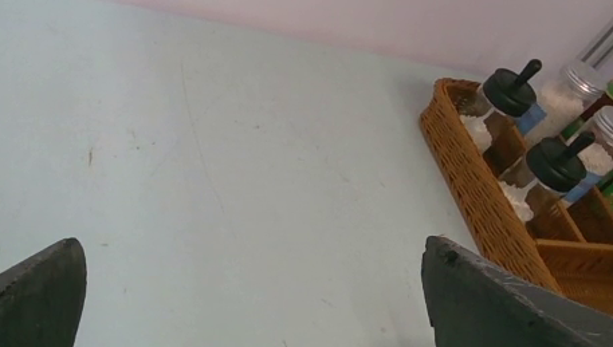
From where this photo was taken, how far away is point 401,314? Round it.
56 cm
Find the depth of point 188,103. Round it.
63 cm
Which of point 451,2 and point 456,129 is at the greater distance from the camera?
point 451,2
